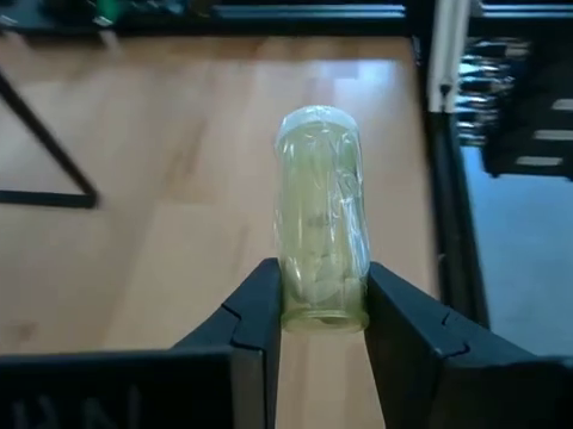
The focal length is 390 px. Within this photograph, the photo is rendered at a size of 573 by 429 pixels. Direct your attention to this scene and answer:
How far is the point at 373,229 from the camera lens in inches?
10.03

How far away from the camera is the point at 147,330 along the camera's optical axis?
22.4cm

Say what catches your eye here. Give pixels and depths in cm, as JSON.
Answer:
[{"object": "yellow bottle", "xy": [321, 215], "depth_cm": 10.5}]

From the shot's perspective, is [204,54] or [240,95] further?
[204,54]

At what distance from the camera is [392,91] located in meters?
0.333

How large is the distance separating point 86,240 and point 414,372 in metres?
0.254

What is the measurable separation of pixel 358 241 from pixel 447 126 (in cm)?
23.6

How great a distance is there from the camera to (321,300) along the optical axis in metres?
0.095

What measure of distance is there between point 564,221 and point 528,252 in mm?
180

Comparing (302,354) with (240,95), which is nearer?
(302,354)

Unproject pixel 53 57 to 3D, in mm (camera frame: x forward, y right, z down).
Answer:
(397, -239, -161)

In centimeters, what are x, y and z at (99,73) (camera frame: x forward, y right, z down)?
(37.5, -18.1, -13.7)

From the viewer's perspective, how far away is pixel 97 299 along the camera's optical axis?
0.238 m

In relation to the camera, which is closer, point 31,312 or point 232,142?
point 31,312

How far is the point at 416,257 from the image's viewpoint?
24.1cm

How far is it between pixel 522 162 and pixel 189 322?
0.434 m

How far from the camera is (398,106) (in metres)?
0.321

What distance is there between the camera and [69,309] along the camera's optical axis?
0.773 feet
